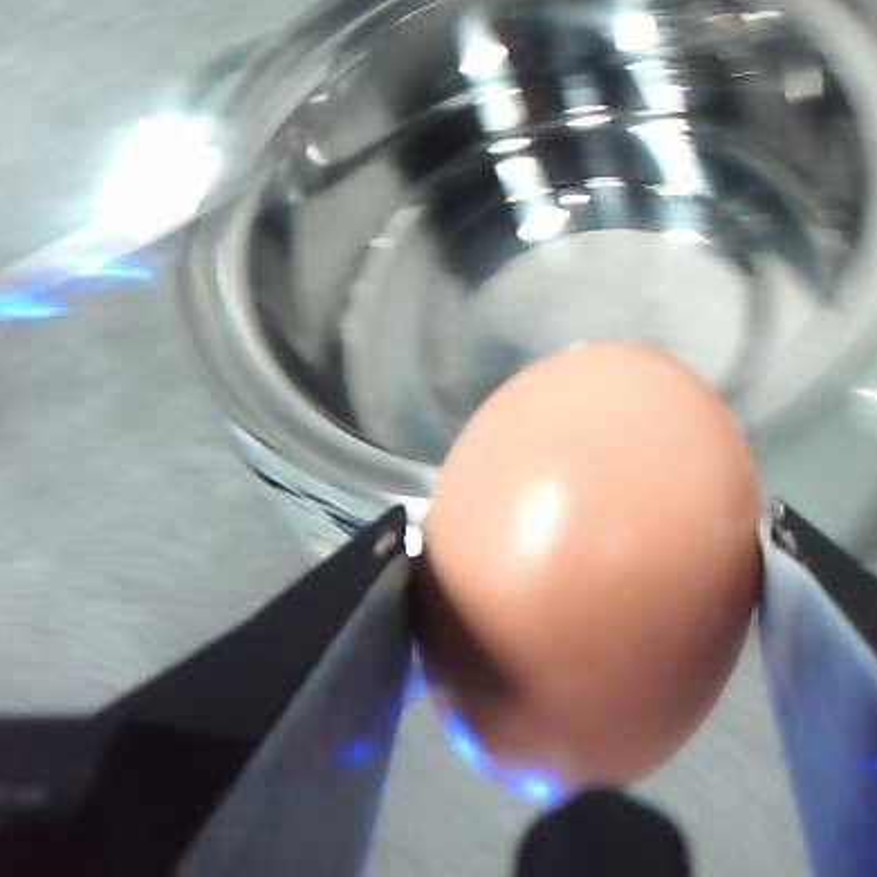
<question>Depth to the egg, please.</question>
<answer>0.107 m.</answer>
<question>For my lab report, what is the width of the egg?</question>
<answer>0.040 m.</answer>
